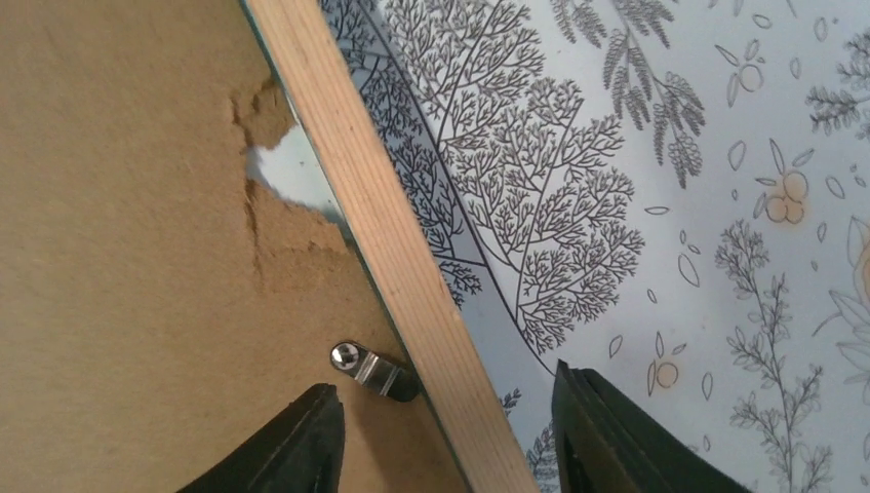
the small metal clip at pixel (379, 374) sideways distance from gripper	Left 0.6 in
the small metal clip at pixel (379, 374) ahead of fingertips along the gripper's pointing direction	0.4 in
